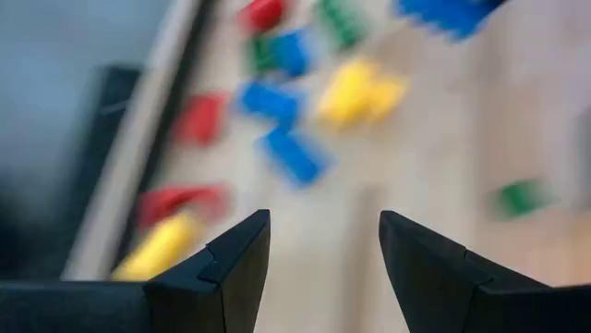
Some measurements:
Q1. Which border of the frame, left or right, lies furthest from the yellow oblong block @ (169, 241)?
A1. Right

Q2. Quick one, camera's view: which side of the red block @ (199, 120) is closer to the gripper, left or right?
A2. Right

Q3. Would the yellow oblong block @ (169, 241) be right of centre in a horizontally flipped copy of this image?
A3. Yes

